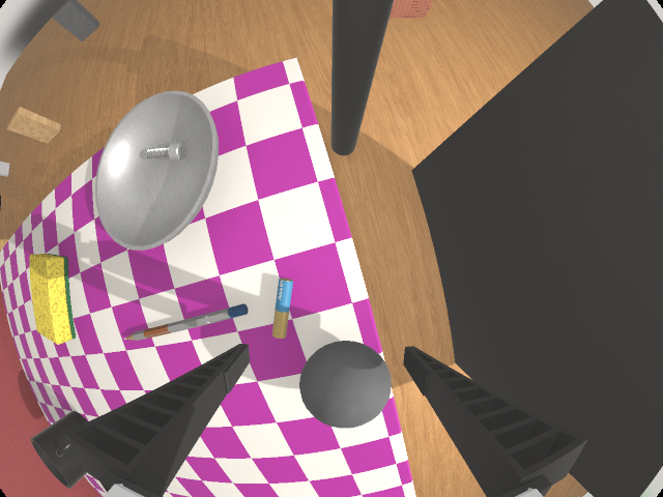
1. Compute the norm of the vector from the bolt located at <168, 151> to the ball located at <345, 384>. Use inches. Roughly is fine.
About 8 inches apart.
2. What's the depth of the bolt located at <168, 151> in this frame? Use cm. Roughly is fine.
It's 16 centimetres away.
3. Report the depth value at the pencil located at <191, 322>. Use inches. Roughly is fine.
About 7 inches from the camera.
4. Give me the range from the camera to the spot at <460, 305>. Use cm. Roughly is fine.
It's roughly 76 centimetres from the lens.
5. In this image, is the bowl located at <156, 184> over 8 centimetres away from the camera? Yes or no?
Yes.
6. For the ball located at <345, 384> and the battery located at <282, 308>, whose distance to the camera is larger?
I'd go with the battery.
